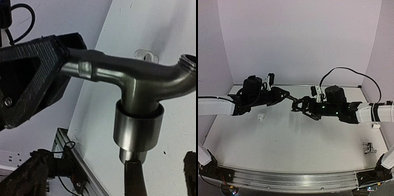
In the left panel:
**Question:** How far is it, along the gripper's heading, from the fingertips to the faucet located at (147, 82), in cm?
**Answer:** I'd say 2cm.

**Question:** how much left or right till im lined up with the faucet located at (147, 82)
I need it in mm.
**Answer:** Roughly 14mm right.

